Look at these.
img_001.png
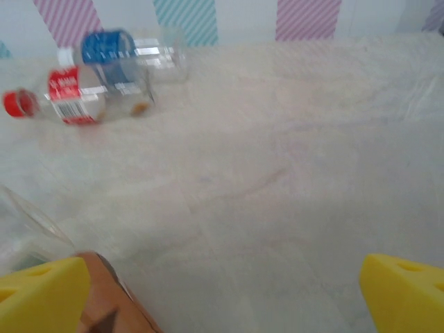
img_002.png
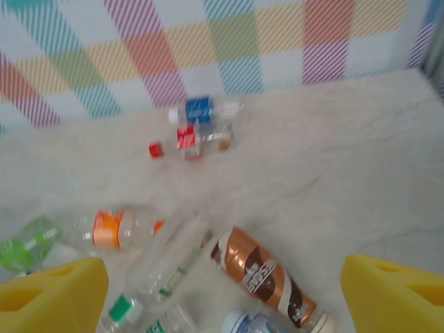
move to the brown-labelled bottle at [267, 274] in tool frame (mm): right by 55, down by 181 and forward by 163
